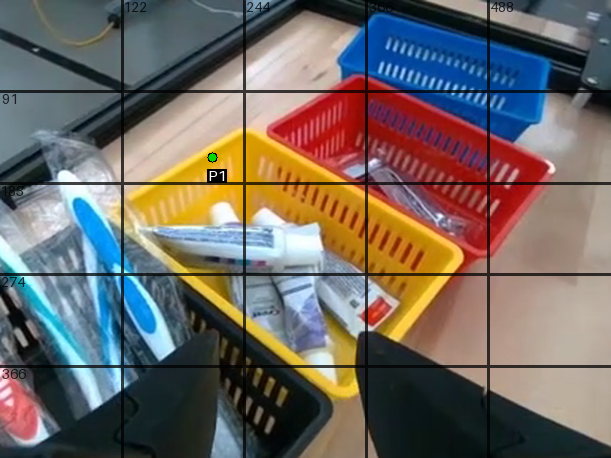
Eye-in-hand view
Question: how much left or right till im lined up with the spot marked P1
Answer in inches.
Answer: left by 1.2

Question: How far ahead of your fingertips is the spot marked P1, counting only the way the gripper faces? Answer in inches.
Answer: 7.8

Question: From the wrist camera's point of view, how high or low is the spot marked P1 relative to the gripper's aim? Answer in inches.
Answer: up by 0.9

